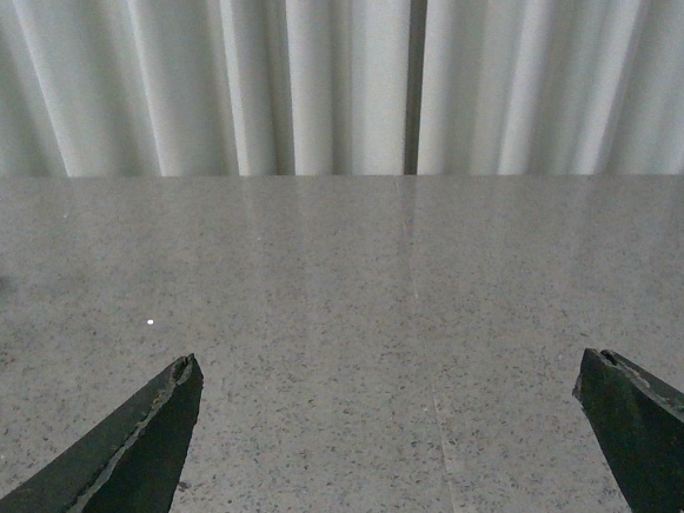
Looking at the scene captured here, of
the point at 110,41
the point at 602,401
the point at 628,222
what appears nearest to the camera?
the point at 602,401

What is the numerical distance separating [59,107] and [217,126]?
0.713 ft

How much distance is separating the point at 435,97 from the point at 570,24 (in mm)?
195

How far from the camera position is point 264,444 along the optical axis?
0.913ft

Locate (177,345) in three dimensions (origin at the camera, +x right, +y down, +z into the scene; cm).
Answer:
(-12.6, 6.8, 35.6)

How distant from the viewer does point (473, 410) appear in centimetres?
30.1

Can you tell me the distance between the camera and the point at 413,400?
0.308 m

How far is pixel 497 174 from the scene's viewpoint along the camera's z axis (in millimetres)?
695

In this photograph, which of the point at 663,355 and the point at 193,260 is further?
the point at 193,260

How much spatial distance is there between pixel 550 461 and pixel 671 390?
217mm

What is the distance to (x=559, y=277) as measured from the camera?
0.442 m

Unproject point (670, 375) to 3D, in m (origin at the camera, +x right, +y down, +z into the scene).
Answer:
(0.232, 0.085, 0.329)

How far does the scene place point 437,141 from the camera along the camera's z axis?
0.682 meters

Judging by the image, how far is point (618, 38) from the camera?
1.998ft

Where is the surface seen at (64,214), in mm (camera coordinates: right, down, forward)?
(-343, -52, 572)

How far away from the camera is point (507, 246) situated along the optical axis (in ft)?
1.626

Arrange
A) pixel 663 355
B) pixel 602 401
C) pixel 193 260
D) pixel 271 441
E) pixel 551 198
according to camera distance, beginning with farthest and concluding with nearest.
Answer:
1. pixel 551 198
2. pixel 193 260
3. pixel 663 355
4. pixel 271 441
5. pixel 602 401

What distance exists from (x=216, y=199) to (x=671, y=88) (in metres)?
0.644

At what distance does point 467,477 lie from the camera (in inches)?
10.21

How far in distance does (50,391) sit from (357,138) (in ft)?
1.703

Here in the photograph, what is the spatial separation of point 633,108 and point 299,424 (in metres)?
0.667

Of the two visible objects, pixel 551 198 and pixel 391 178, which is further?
pixel 391 178

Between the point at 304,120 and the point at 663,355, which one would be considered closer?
the point at 663,355
